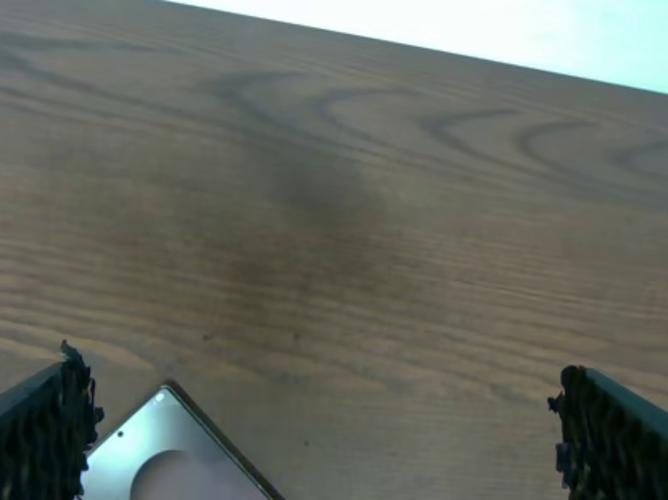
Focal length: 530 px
| forward gap from the gripper tips along the gripper's axis to the phone near x=169, y=444 (inches) | 6.1 |
| side offset from the gripper to the phone near x=169, y=444 (inches; count left as positive) | +4.2 |
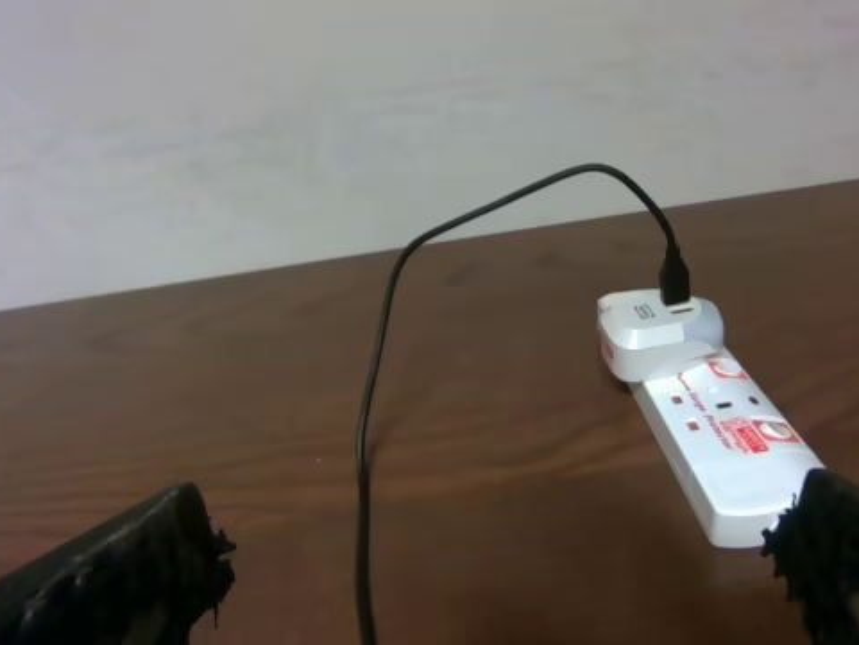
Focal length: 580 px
| forward gap from the gripper tips along the gripper's axis to the socket near x=727, y=430 (inches) | 6.9 |
| side offset from the gripper to the socket near x=727, y=430 (inches; use signs: + is left) | -4.8 |
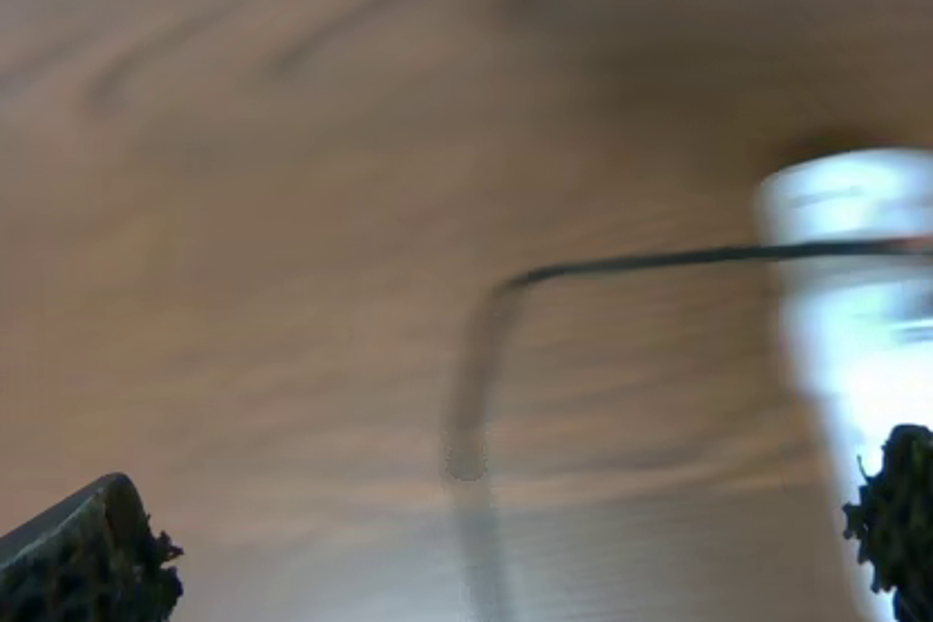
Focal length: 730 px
| forward gap from the gripper tips along the gripper's axis to the socket near x=896, y=307 (inches) | 7.2 |
| side offset from the gripper to the socket near x=896, y=307 (inches; count left as positive) | -6.4 |
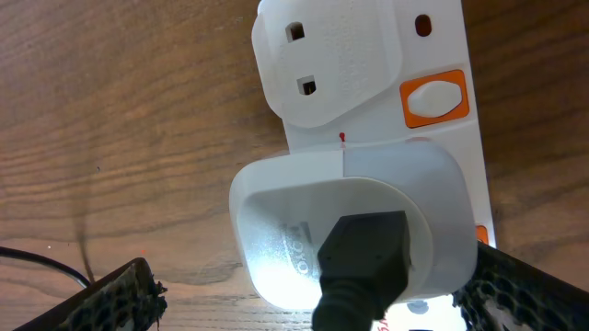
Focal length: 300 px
| forward gap from the gripper tips along the gripper's axis to the orange switch near x=433, y=99 (inches) | 1.0 |
| side offset from the gripper to the socket near x=445, y=46 (inches; count left as positive) | -1.9 |
